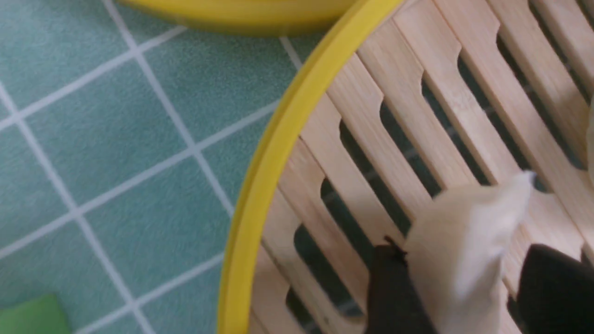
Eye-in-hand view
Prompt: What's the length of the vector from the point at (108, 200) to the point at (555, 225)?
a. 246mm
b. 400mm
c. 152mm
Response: c

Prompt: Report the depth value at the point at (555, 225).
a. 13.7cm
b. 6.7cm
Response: a

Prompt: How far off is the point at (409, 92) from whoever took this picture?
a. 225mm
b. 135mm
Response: b

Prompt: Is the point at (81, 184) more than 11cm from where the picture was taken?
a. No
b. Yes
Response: b

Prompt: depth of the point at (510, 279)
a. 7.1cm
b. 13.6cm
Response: b

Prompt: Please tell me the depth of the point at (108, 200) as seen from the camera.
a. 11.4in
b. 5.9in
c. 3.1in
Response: b

